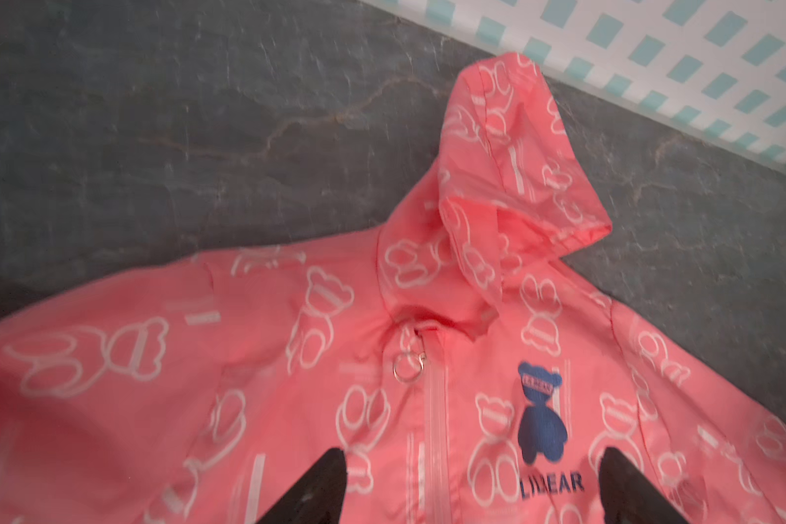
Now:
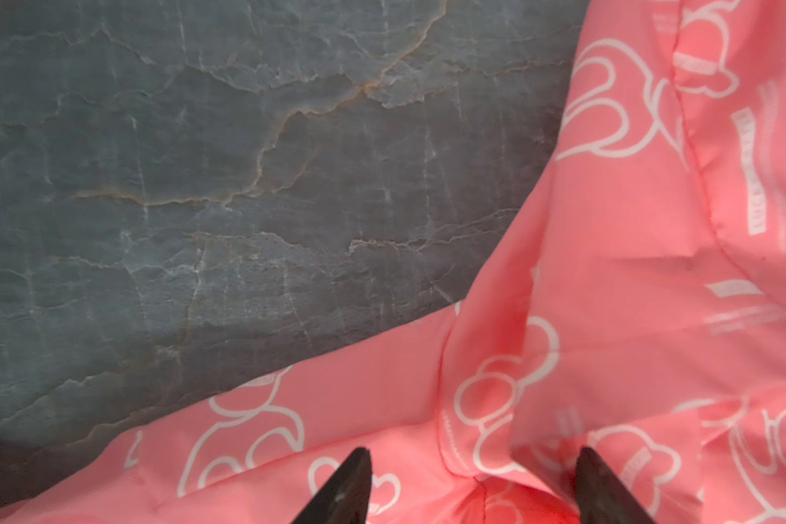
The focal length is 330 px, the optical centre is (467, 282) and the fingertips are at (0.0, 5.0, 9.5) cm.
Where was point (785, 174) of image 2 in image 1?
[530, 173]
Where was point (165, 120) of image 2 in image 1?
[209, 111]
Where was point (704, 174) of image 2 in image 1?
[499, 167]
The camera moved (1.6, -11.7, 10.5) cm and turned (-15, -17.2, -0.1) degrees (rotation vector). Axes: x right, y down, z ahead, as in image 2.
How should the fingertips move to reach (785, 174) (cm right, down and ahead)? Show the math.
Same point in image 1: (530, 173)
Lens distortion: small, but non-square pixels can throw off triangulation
Depth ≈ 11.3 cm
Right of the camera ≈ 10.9 cm
Down from the camera ≈ -3.5 cm
Offset = (right, down, depth) − fingertips = (10.9, -3.5, 11.3) − (0.0, 5.0, 9.5) = (10.9, -8.5, 1.8) cm
Between the fingers? no
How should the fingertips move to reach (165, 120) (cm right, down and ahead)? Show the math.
Same point in image 1: (209, 111)
Lens distortion: small
Without the rotation = (209, 111) rotated by (15, 17.2, 0.1) degrees = (313, 27)
Shift in x = 313 − 165 = 148 px
Pixels from centre = 313 − 467 = -154 px
Depth = (focal length × move right − pixels from centre × move ahead) ÷ shift = (330 × 1.6 − (-154) × 10.5) ÷ 148 = (528 − (-1617)) ÷ 148 = 2145 ÷ 148 = 14.5 cm
Right of the camera ≈ -13.3 cm
Down from the camera ≈ -6.7 cm
Offset = (right, down, depth) − fingertips = (-13.3, -6.7, 14.5) − (0.0, 5.0, 9.5) = (-13.3, -11.7, 5.0) cm
Between the fingers? no
